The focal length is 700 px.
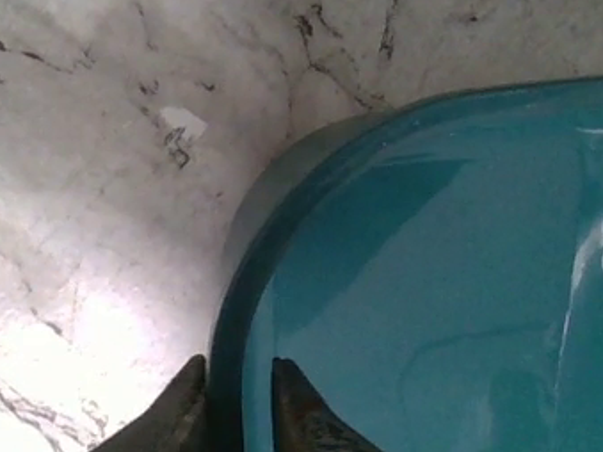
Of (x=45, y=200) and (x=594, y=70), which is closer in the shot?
(x=45, y=200)

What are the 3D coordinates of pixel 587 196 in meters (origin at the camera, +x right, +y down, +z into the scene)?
(0.080, -0.008, 0.202)

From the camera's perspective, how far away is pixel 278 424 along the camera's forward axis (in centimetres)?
11.2

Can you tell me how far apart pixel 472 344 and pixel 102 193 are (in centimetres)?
11.4

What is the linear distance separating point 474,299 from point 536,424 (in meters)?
0.05

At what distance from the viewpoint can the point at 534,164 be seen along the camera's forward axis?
196 millimetres

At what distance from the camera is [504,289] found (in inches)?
8.02

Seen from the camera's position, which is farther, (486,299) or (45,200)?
(486,299)

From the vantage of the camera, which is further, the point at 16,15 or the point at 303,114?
the point at 303,114

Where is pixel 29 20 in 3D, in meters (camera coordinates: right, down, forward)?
(-0.060, -0.045, 0.153)

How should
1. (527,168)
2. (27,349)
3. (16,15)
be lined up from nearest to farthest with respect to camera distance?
(16,15) → (27,349) → (527,168)

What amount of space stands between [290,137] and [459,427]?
4.17 inches

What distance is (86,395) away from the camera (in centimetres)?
17.9

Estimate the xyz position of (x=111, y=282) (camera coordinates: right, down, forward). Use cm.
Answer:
(-4.8, 1.4, 17.3)

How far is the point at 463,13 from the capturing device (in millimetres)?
177

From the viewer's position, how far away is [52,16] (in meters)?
0.15

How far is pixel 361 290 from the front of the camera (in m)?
0.19

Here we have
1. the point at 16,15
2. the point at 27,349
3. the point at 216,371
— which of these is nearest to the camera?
the point at 216,371

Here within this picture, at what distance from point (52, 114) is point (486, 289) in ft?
0.41

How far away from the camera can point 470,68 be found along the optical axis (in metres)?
0.18

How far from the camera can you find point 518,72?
7.25 inches

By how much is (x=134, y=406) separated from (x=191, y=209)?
2.24 inches

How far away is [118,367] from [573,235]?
132 millimetres
